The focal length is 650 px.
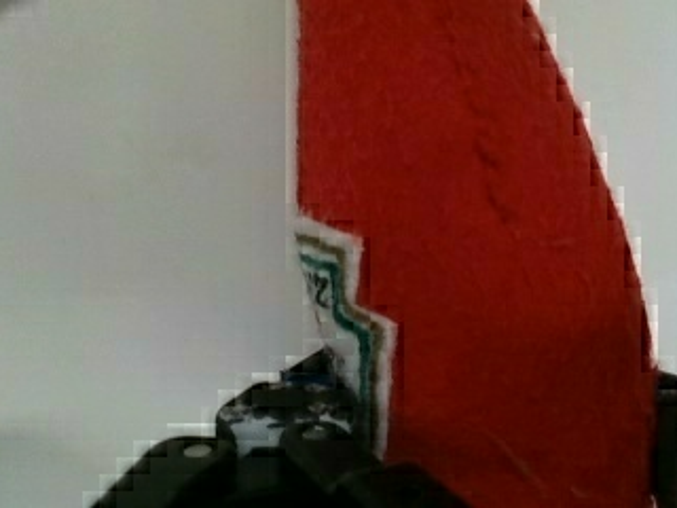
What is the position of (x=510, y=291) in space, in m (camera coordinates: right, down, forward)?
(0.036, 0.008, 0.138)

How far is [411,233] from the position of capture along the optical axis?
0.459 feet

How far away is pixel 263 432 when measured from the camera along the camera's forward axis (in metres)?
0.115

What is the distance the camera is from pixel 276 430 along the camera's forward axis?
0.111 m

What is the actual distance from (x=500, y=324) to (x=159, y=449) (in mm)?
74

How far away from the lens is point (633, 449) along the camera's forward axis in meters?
0.132

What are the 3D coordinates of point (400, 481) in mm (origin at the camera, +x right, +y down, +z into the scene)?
(8, 29, 85)

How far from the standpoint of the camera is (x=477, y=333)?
0.455 feet

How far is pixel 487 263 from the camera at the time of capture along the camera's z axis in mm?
138

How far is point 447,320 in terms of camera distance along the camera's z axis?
0.139 m

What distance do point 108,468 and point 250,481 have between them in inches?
4.63

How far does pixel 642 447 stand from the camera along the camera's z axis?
13.2 centimetres

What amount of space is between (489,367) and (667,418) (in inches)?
1.44

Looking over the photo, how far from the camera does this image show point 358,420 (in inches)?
5.26

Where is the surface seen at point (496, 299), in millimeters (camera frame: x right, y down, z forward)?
(33, 10, 138)
